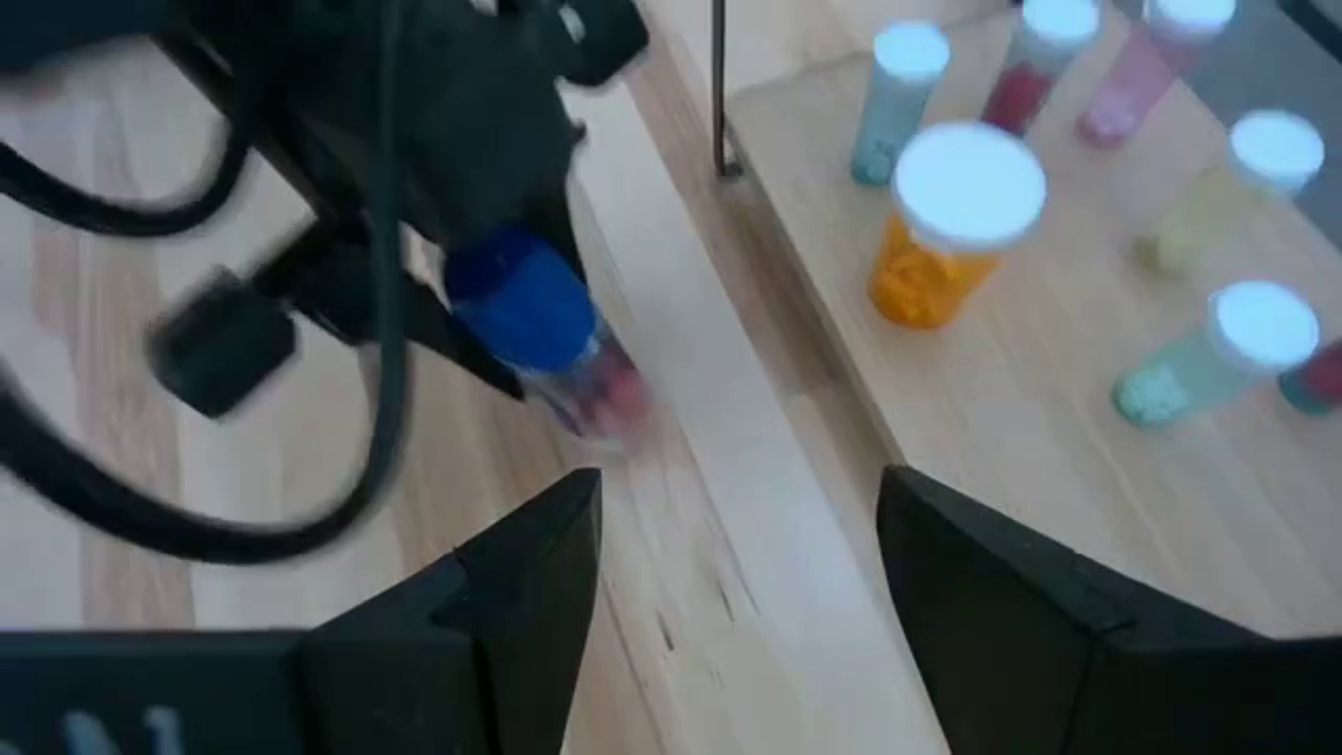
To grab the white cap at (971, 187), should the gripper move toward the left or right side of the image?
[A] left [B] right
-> [B] right
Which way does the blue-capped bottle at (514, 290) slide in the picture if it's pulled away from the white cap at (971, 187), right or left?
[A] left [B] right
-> [A] left
